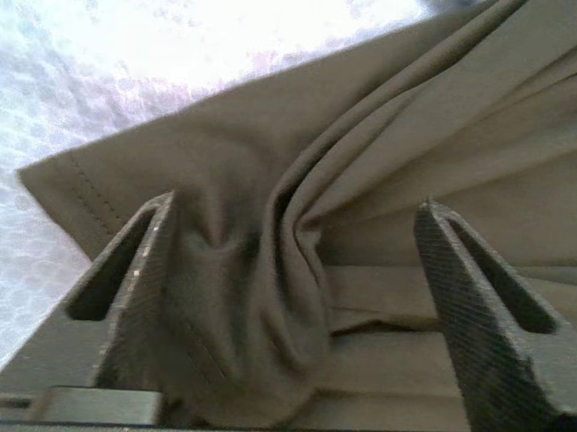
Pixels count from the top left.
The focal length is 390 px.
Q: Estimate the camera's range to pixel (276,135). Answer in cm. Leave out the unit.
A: 14
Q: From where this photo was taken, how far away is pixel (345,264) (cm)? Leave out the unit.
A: 15
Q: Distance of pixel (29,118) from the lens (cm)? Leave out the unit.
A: 15
